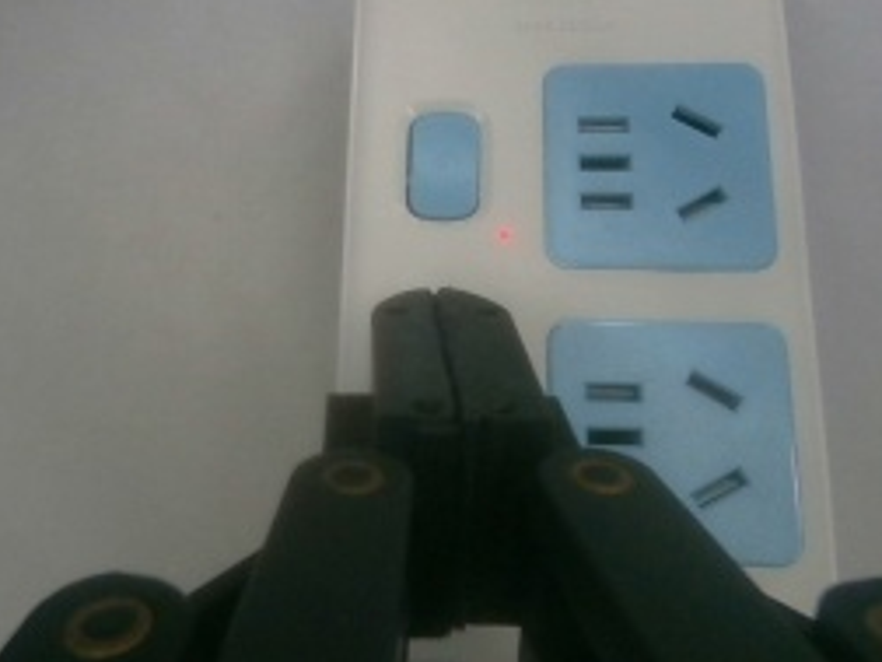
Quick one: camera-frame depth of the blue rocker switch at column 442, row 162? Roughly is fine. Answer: 12 cm.
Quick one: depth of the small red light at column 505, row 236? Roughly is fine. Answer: 12 cm.
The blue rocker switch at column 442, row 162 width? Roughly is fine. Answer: 1 cm.
